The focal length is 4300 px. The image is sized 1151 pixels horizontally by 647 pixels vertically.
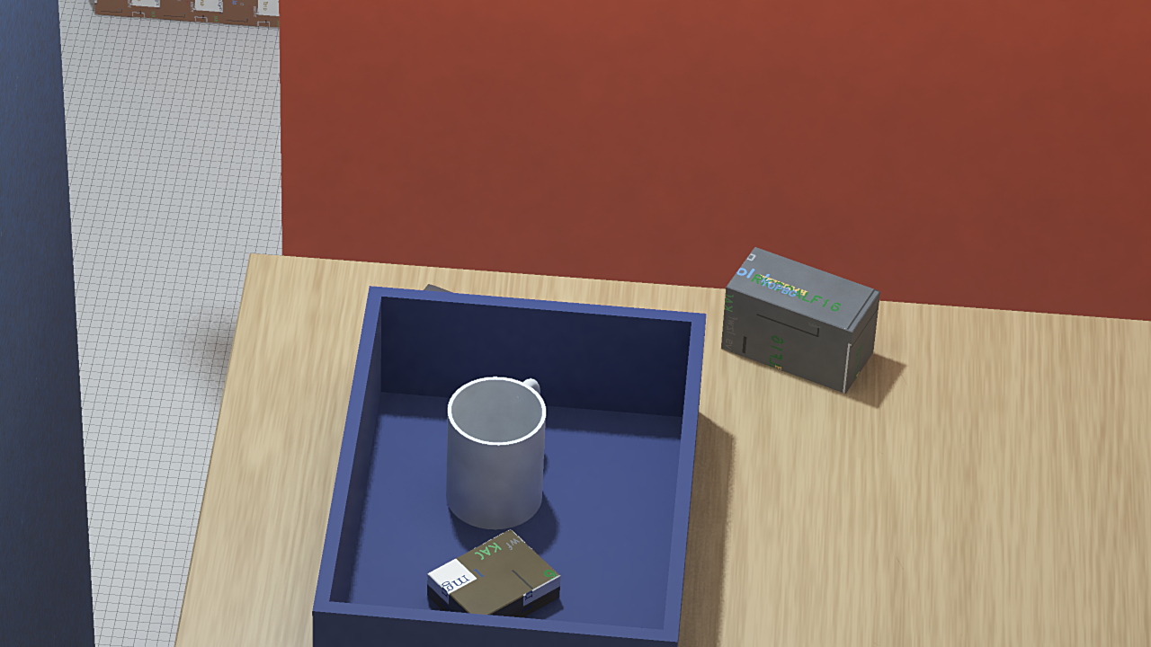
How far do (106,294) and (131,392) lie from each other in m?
0.17

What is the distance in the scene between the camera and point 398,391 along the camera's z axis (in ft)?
12.74

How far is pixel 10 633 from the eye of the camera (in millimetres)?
3847

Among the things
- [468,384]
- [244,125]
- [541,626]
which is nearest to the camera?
[541,626]

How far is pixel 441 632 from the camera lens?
3.52m

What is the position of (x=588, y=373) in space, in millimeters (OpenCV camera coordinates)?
(12, 45, 3848)

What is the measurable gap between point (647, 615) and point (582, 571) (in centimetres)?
7.6

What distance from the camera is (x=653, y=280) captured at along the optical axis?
442.6 centimetres

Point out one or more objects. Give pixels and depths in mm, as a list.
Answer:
- box [495, 580]: 3677 mm

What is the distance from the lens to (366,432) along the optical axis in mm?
3764

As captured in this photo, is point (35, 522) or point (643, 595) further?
point (35, 522)

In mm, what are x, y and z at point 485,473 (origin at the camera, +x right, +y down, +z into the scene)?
(-78, 129, 3716)

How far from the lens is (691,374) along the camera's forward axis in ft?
12.29

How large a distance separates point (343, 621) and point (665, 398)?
46.6 centimetres

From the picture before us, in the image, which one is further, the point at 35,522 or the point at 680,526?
the point at 35,522

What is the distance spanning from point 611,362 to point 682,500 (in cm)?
24.2

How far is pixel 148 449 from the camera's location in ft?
15.57

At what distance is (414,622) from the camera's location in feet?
11.55
